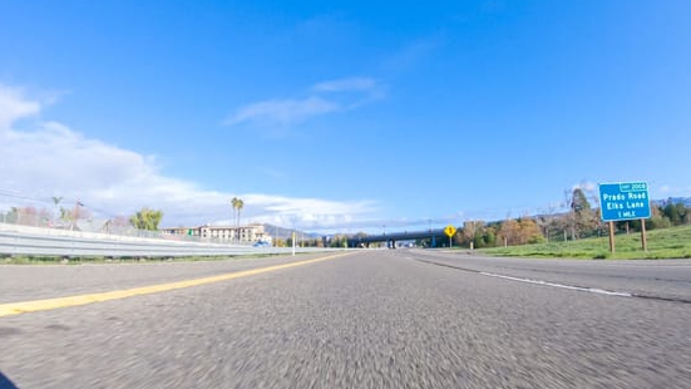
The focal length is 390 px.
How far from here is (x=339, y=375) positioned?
1.37 m

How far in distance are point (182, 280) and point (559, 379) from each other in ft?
18.4

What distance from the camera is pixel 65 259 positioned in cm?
1283

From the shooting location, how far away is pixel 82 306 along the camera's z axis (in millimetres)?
3055

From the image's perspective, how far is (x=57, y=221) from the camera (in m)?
19.8

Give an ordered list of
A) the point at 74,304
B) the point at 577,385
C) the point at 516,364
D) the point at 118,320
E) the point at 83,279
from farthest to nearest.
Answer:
the point at 83,279
the point at 74,304
the point at 118,320
the point at 516,364
the point at 577,385

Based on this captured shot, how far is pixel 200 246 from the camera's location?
23.2 m

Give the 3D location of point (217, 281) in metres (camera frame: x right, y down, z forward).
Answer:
(-1.82, 1.25, 5.78)

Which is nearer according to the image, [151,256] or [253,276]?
[253,276]

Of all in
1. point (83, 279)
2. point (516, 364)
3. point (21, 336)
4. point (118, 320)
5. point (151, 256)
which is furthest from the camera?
point (151, 256)

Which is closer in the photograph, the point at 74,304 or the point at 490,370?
the point at 490,370

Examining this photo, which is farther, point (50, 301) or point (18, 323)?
point (50, 301)

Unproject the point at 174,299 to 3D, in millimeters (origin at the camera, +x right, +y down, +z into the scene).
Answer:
(-1549, 952, 3696)

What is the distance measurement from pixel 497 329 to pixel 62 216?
80.5ft

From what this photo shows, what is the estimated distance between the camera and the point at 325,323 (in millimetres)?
2447

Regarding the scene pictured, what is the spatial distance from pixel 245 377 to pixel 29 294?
350cm

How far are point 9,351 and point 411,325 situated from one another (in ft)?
6.15

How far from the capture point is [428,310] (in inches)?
114

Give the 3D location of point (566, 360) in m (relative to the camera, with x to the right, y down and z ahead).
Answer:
(0.83, 0.63, 1.46)

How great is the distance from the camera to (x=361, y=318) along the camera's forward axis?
261cm

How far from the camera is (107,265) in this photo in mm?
10502

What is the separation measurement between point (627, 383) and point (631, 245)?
42249 mm

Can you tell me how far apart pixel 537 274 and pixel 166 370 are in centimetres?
696
